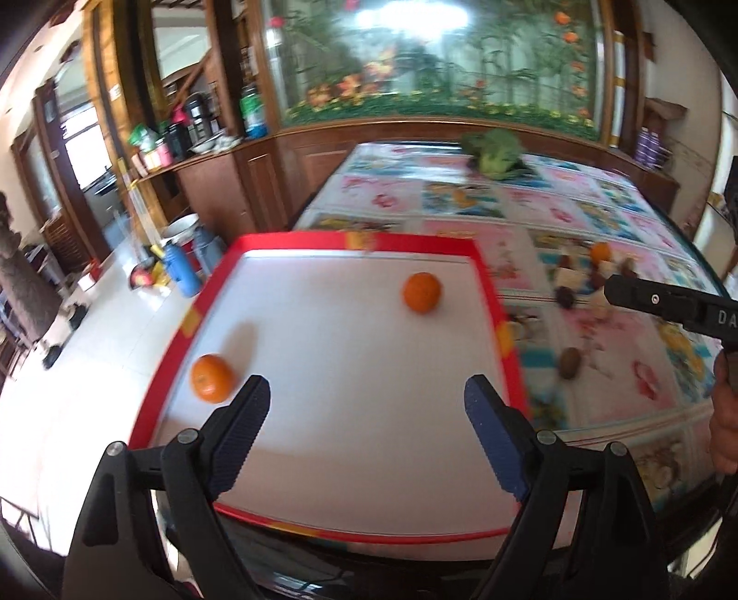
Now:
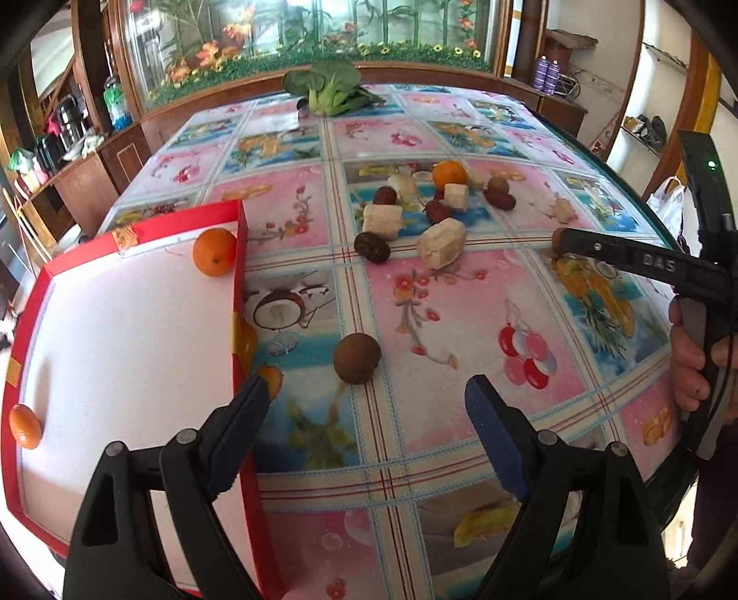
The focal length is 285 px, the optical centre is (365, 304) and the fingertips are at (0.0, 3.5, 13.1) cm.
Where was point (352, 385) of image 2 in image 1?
[564, 381]
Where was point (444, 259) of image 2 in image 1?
[607, 313]
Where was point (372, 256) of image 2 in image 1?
[566, 303]
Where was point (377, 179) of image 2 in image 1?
[552, 247]
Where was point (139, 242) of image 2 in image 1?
[379, 248]
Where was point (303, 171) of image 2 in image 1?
[497, 228]
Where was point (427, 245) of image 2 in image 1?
[597, 302]
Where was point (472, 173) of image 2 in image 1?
[613, 253]
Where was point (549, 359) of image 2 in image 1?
[657, 384]
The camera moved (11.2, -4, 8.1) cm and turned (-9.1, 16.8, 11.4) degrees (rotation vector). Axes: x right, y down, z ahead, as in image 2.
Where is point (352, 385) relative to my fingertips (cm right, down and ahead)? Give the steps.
Match in image 1: (564, 381)
Lens distortion: too large to triangulate
Depth ≈ 14.7 cm
Right of the camera = (x − centre x) × depth / focal length = (352 − 365) × 14.7 / 285 = -0.7 cm
Down from the camera = (y − centre y) × depth / focal length = (385 − 304) × 14.7 / 285 = 4.2 cm
Offset = (right, down, depth) − fingertips = (-0.7, 4.2, 14.7) − (0.0, 3.5, 13.1) = (-0.7, 0.7, 1.6) cm
Between the fingers? maybe
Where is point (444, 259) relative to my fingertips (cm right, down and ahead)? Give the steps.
Match in image 1: (607, 313)
Lens distortion: too large to triangulate
Depth ≈ 18.1 cm
Right of the camera ≈ 5.2 cm
Down from the camera ≈ -2.9 cm
Offset = (right, down, depth) − fingertips = (5.2, -2.9, 18.1) − (0.0, 3.5, 13.1) = (5.2, -6.4, 5.0) cm
Between the fingers? no
